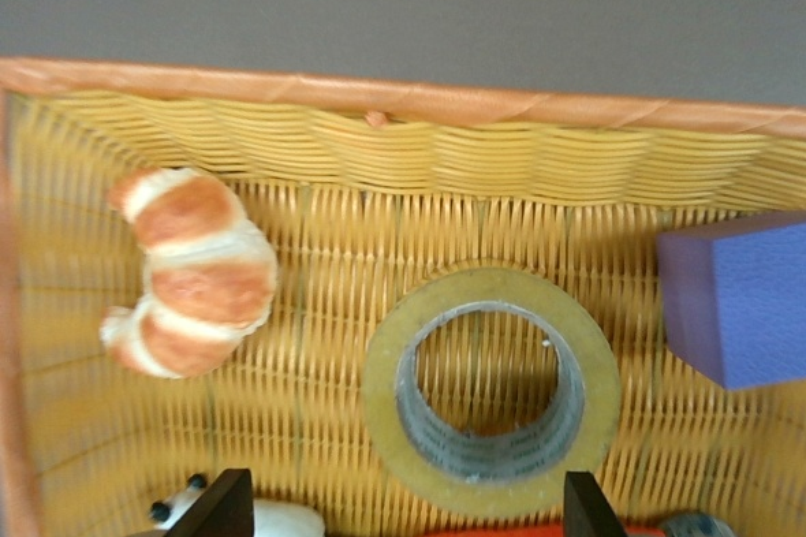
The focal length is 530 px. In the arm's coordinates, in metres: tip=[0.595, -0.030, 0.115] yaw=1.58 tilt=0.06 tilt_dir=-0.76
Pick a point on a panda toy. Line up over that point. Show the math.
Panda toy: at (267, 534)
Where the gripper would land: (431, 391)
Gap right in the image ~ -0.083 m
Gap up in the image ~ -0.064 m
Image right, in the arm's axes = (cos(yaw), sin(yaw)) = (cos(1.58), sin(1.58)) = (-0.009, 1.000)
Image up, in the arm's axes = (-sin(yaw), cos(yaw)) = (-1.000, -0.009)
Move = gap right * image right + gap up * image up = -0.083 * (-0.009, 1.000) + (-0.064) * (-1.000, -0.009) = (0.065, -0.082) m
New position = tip + move = (0.595, -0.030) + (0.065, -0.082) = (0.660, -0.112) m
Distance to move = sqrt(0.065**2 + (-0.082)**2) = 0.105 m
Lined up before moving (within 0.02 m)? 0.105 >= 0.02, so no
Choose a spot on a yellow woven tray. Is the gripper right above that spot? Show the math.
Yellow woven tray: at (411, 101)
Where the gripper would land: (431, 391)
Gap right in the image ~ -0.002 m
Gap up in the image ~ 0.133 m
Image right, in the arm's axes = (cos(yaw), sin(yaw)) = (cos(1.58), sin(1.58)) = (-0.009, 1.000)
Image up, in the arm's axes = (-sin(yaw), cos(yaw)) = (-1.000, -0.009)
Move = gap right * image right + gap up * image up = -0.002 * (-0.009, 1.000) + 0.133 * (-1.000, -0.009) = (-0.133, -0.003) m
New position = tip + move = (0.595, -0.030) + (-0.133, -0.003) = (0.462, -0.033) m
Distance to move = sqrt((-0.133)**2 + (-0.003)**2) = 0.133 m
Lined up (within 0.02 m)? 0.133 >= 0.02, so no
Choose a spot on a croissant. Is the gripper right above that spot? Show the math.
Croissant: at (185, 273)
Where the gripper would land: (431, 391)
Gap right in the image ~ -0.100 m
Gap up in the image ~ 0.068 m
Image right, in the arm's axes = (cos(yaw), sin(yaw)) = (cos(1.58), sin(1.58)) = (-0.009, 1.000)
Image up, in the arm's axes = (-sin(yaw), cos(yaw)) = (-1.000, -0.009)
Move = gap right * image right + gap up * image up = -0.100 * (-0.009, 1.000) + 0.068 * (-1.000, -0.009) = (-0.067, -0.101) m
New position = tip + move = (0.595, -0.030) + (-0.067, -0.101) = (0.528, -0.131) m
Distance to move = sqrt((-0.067)**2 + (-0.101)**2) = 0.121 m
Lined up (within 0.02 m)? 0.121 >= 0.02, so no
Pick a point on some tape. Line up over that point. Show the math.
Tape: at (481, 293)
Where the gripper would land: (431, 391)
Gap right in the image ~ 0.025 m
Gap up in the image ~ 0.058 m
Image right, in the arm's axes = (cos(yaw), sin(yaw)) = (cos(1.58), sin(1.58)) = (-0.009, 1.000)
Image up, in the arm's axes = (-sin(yaw), cos(yaw)) = (-1.000, -0.009)
Move = gap right * image right + gap up * image up = 0.025 * (-0.009, 1.000) + 0.058 * (-1.000, -0.009) = (-0.058, 0.024) m
New position = tip + move = (0.595, -0.030) + (-0.058, 0.024) = (0.537, -0.006) m
Distance to move = sqrt((-0.058)**2 + 0.024**2) = 0.063 m
Lined up before moving (within 0.02 m)? 0.063 >= 0.02, so no
